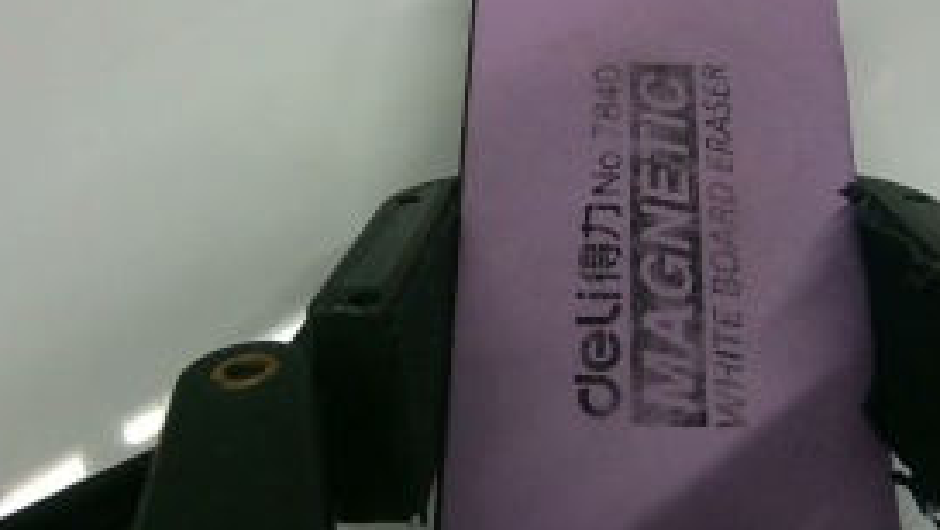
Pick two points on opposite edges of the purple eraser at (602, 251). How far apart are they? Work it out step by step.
Real size ≈ 4.5 cm
Endpoints: (463, 251), (859, 251)
Apparent size = 859 − 463 = 396 px
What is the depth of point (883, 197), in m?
0.086
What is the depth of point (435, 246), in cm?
7.8
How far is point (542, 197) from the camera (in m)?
0.086
